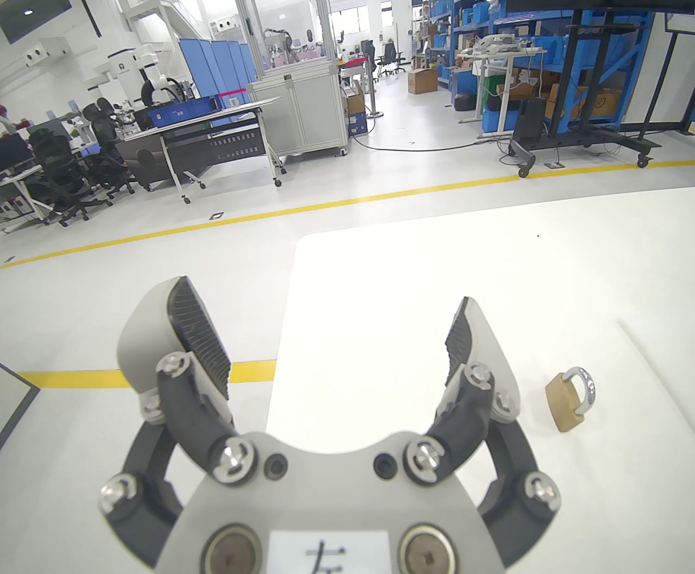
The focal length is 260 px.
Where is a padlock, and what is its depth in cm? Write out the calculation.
Pixel: (568, 411)
Edge pixels: (561, 373), (582, 421)
Size in pixels = √((582 - 561)² + (421 - 373)²) = 52 px
True size ≈ 4.3 cm
Distance from the camera = focal length × true size / size in pixels = 260 × 4.3 / 52 = 21.5 cm
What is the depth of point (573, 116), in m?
2.164
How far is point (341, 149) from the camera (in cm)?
295.7
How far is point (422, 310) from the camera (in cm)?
34.9
